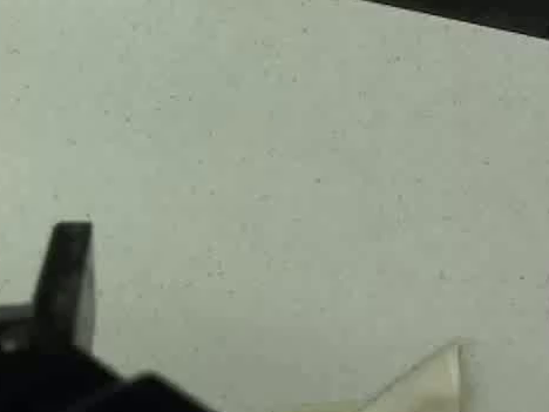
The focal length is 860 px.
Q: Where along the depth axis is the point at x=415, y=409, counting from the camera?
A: 0.58 m.
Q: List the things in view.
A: Speckled pale surface, black gripper part, cream pointed item, dark strip or edge
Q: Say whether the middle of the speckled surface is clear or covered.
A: The middle of the surface is clear, with nothing resting on it.
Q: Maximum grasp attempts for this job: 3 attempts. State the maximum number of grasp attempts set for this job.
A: 3 attempts
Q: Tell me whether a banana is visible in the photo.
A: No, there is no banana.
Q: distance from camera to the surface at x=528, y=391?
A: 0.59 m.
